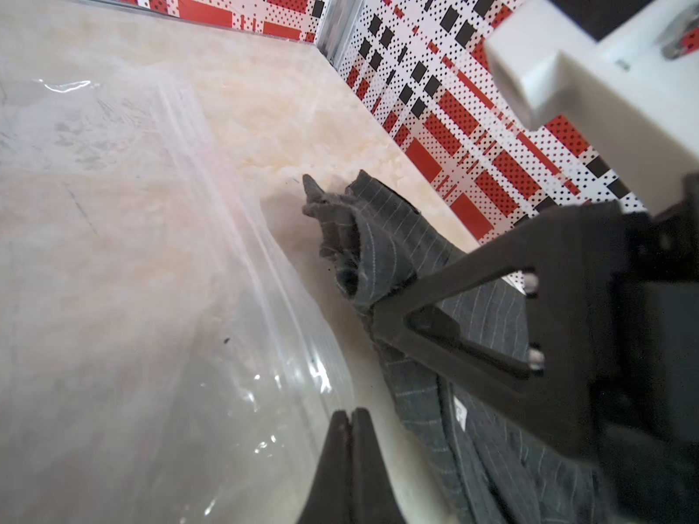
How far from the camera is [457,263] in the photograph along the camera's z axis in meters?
0.108

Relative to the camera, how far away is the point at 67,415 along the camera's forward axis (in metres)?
0.131

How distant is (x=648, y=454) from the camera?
0.061 meters

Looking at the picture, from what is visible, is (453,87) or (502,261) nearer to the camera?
(502,261)

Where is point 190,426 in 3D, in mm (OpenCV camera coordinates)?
(-80, 78, 149)

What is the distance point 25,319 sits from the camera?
14.1cm

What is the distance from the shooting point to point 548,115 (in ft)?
0.353

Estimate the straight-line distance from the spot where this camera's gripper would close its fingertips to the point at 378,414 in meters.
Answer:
0.113

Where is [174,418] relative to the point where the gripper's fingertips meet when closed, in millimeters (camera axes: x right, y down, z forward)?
(-87, 24, 52)

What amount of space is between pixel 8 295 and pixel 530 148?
1.573 feet

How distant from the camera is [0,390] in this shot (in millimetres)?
126

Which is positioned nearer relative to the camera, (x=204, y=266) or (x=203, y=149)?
(x=204, y=266)

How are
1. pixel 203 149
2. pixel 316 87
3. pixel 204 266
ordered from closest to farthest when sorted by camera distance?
pixel 204 266 < pixel 203 149 < pixel 316 87

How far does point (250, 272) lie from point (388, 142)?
277mm

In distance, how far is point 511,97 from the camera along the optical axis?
11.3 centimetres

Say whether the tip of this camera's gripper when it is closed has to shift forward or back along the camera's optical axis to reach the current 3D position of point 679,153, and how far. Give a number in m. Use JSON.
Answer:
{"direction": "back", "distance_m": 0.017}

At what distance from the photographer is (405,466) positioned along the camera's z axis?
0.616 feet

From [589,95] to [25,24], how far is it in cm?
38.1

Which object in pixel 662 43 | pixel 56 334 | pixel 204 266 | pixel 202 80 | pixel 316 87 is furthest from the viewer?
pixel 316 87

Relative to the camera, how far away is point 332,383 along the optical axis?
0.637ft

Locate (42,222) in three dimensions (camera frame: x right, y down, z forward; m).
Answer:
(-0.174, -0.021, 0.165)

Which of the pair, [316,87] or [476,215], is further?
[476,215]

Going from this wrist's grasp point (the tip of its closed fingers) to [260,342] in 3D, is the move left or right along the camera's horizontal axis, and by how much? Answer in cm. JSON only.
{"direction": "left", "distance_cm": 5.6}

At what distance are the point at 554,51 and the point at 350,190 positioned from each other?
0.197 meters

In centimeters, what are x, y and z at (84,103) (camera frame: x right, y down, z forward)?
(-19.7, -11.1, 21.7)

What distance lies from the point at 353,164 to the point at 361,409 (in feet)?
0.932

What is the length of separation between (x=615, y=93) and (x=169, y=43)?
0.375m
